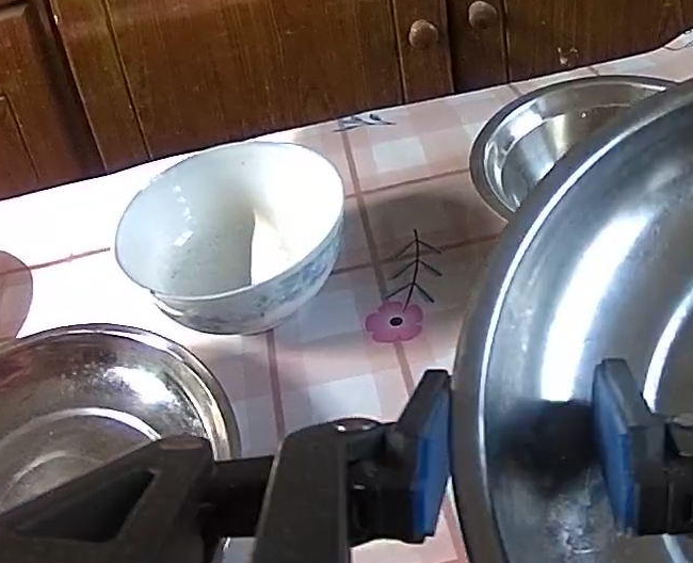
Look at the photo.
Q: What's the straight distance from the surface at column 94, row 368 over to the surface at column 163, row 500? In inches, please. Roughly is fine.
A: 13 in
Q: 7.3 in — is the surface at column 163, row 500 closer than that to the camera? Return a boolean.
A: true
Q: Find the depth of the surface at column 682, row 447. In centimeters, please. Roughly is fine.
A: 10 cm
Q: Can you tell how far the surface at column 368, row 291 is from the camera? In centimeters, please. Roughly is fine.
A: 45 cm
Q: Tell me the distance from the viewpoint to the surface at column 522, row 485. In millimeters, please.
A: 146 mm
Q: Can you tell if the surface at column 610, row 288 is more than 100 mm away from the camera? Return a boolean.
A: true
